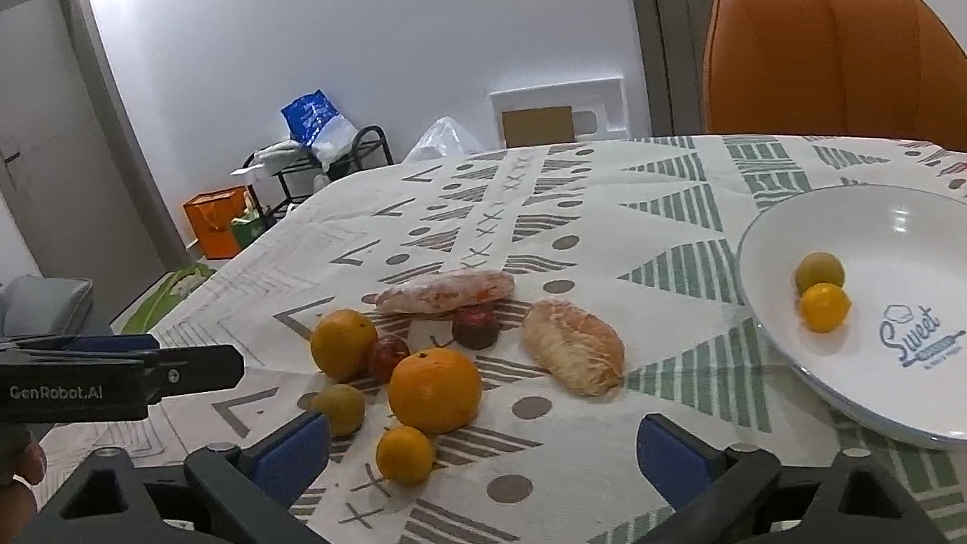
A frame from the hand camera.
Operator: 1.9 cm: is the bread roll wider than that?
(A) No
(B) Yes
Robot: (B)
Operator: What is the true 3D distance from the chair at column 838, row 61 to the wrapped loaf at column 444, row 290?
(A) 69.9 cm
(B) 279.3 cm
(C) 139.7 cm
(D) 558.4 cm
Robot: (A)
Operator: Which is closest to the camera between the plate and the chair?
(A) the chair
(B) the plate
Robot: (B)
Operator: What distance is the bread roll from the camera at?
(A) 5.6 cm
(B) 11.8 cm
(C) 52.2 cm
(D) 24.9 cm
Robot: (D)
